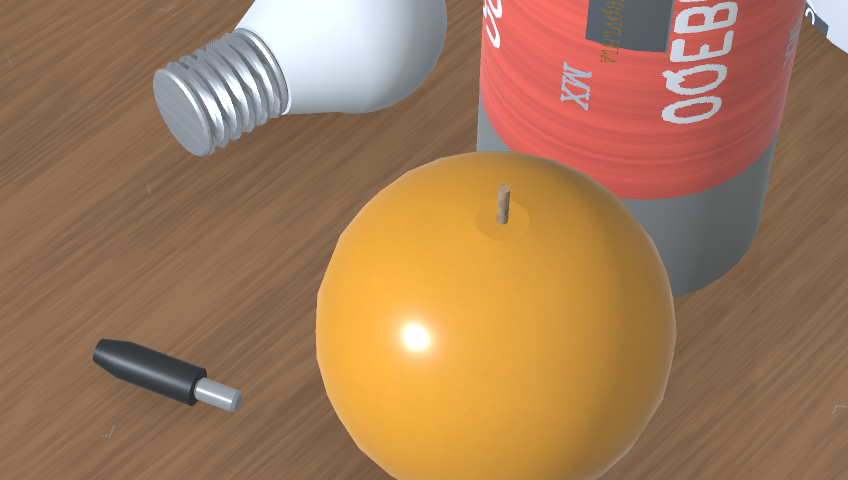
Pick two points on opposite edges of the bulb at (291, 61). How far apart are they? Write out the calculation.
Physical span ≈ 7.9 cm
Edge pixels: (155, 98), (446, 21)
Span in the image = √((446 − 155)² + (98 − 21)²) = 301 px
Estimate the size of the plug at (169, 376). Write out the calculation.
Physical span ≈ 3.9 cm
Edge pixels: (95, 348), (240, 403)
Span in the image = √((240 − 95)² + (403 − 348)²) = 155 px
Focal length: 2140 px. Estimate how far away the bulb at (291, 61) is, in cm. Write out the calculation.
Distance from the camera = focal length × physical span ÷ span in the image = 2140 × 7.9 ÷ 301 = 56.2 cm
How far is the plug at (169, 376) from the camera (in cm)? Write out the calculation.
Distance from the camera = focal length × physical span ÷ span in the image = 2140 × 3.9 ÷ 155 = 53.8 cm
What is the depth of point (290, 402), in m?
0.519
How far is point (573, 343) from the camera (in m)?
0.450
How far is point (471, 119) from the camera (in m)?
0.581
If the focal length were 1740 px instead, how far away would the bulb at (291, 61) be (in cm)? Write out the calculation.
Distance from the camera = focal length × physical span ÷ span in the image = 1740 × 7.9 ÷ 301 = 45.7 cm
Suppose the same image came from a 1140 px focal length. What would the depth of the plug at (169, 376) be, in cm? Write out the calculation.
Distance from the camera = focal length × physical span ÷ span in the image = 1140 × 3.9 ÷ 155 = 28.7 cm
